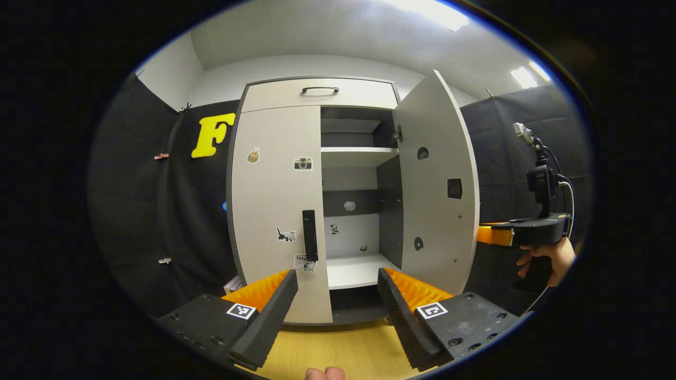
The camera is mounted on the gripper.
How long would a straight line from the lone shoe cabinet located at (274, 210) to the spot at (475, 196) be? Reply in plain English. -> Around 42.3 cm, point to point.
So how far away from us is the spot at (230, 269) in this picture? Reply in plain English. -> Its depth is about 71.2 cm.
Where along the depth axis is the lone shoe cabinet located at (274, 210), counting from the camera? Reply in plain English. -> 39.9 cm.
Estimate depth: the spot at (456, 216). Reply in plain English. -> Roughly 24.3 cm from the viewpoint.
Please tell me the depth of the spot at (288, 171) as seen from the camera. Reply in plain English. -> Roughly 40.9 cm from the viewpoint.
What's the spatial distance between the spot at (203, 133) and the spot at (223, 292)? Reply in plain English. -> approx 108.7 cm
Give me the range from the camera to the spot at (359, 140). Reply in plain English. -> It's 76.8 cm away.
